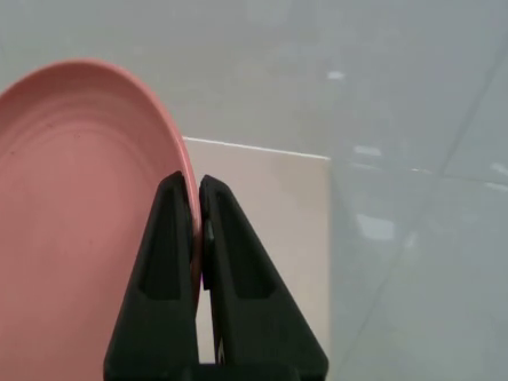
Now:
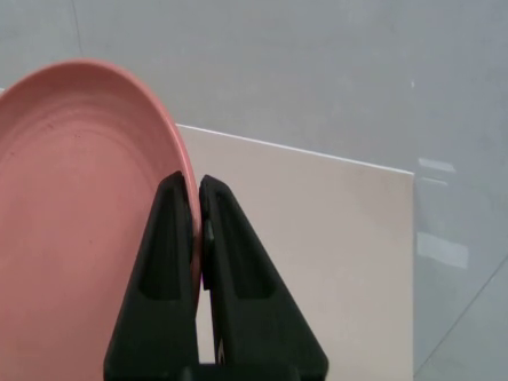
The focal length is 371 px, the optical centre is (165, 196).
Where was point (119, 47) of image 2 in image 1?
[45, 52]
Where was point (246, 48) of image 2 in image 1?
[168, 48]
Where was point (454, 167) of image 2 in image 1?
[363, 150]
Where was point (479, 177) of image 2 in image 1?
[385, 158]
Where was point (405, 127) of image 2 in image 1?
[318, 116]
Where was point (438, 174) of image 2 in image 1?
[351, 157]
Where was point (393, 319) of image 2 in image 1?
[311, 293]
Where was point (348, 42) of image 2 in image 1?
[260, 40]
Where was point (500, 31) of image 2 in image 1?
[385, 26]
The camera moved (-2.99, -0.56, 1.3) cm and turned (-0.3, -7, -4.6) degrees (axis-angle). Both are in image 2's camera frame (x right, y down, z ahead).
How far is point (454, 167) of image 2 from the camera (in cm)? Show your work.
Same point in image 1: (363, 150)
Lens distortion: too large to triangulate
Depth ≈ 52.8 cm
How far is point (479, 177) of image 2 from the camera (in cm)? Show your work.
Same point in image 1: (385, 158)
Lens distortion: too large to triangulate
Depth ≈ 51.9 cm
